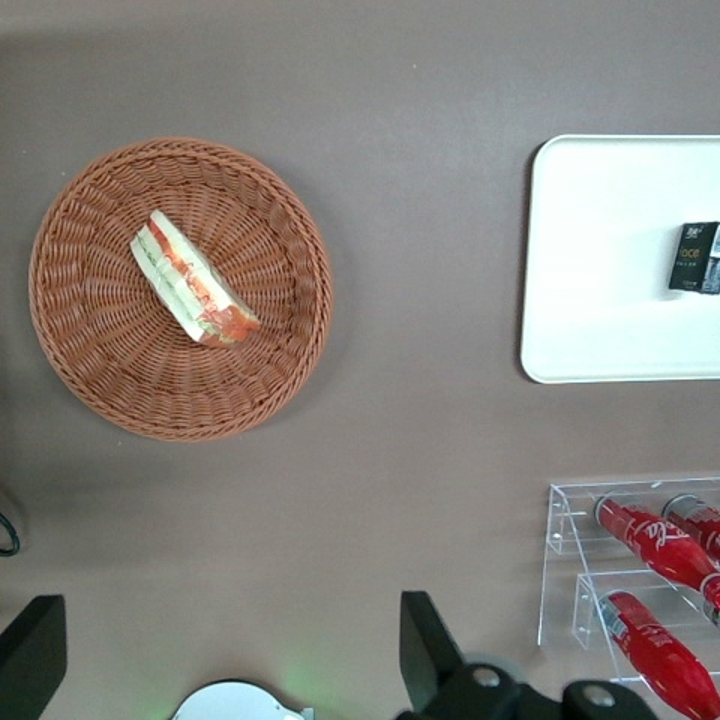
Do you know how wide the basket is, in centimeters? Leave out the unit.
Answer: 29.2
Do you know how wide the sandwich is, in centimeters? Leave out the unit.
Answer: 5.4
Depth comparison between the sandwich and the basket: which is farther?
Answer: basket
